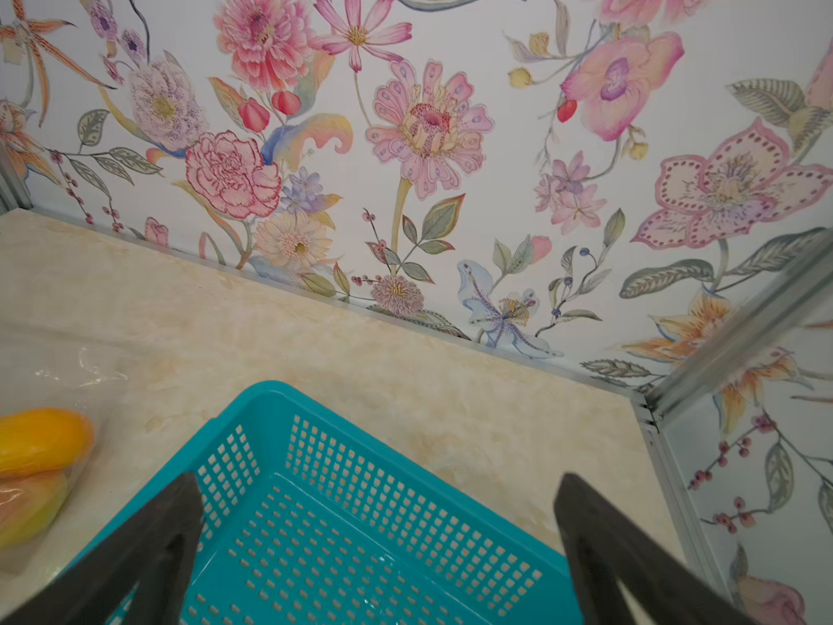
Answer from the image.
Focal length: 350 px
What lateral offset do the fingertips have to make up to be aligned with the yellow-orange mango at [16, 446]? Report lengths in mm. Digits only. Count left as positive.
+329

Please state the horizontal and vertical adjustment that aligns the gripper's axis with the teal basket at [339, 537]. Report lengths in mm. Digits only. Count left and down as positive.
(+48, +270)

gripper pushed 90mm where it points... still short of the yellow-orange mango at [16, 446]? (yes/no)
yes

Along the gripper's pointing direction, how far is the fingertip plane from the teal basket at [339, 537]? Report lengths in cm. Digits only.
15

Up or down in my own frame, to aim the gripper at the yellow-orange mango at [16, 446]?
down

